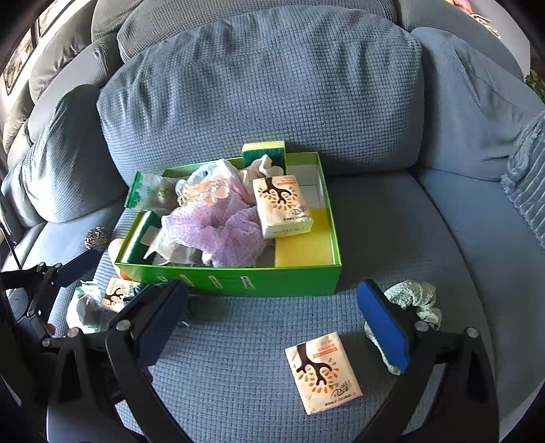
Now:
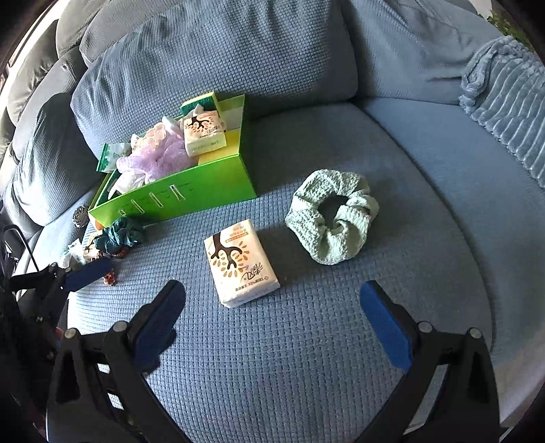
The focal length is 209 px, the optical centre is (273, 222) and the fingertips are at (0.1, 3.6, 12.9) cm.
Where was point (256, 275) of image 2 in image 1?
[345, 392]
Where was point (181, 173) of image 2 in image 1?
[261, 269]
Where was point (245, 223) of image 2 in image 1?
[333, 337]
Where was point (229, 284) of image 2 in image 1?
[318, 399]
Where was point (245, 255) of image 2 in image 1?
[335, 372]
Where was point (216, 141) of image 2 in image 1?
[301, 228]
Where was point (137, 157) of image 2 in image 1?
[193, 222]
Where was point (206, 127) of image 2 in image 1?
[289, 204]
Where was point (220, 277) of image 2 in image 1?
[308, 391]
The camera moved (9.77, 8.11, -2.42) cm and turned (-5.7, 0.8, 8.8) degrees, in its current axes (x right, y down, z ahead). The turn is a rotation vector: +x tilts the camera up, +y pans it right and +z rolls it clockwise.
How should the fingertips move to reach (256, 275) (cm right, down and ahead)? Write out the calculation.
Match in image 1: (345, 392)
Lens distortion: too large to triangulate
Depth ~ 17.1 cm
Right of the camera ~ -1.5 cm
Down from the camera ~ 4.5 cm
Offset = (right, down, depth) - fingertips = (-1.5, 4.5, 17.1) - (0.1, 3.6, 12.9) = (-1.6, 0.9, 4.2) cm
Between the fingers? no
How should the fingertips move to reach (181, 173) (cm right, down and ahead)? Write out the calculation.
Match in image 1: (261, 269)
Lens distortion: too large to triangulate
Depth ~ 21.4 cm
Right of the camera ~ -10.4 cm
Down from the camera ~ -5.5 cm
Offset = (right, down, depth) - fingertips = (-10.4, -5.5, 21.4) - (0.1, 3.6, 12.9) = (-10.5, -9.1, 8.5) cm
Between the fingers? no
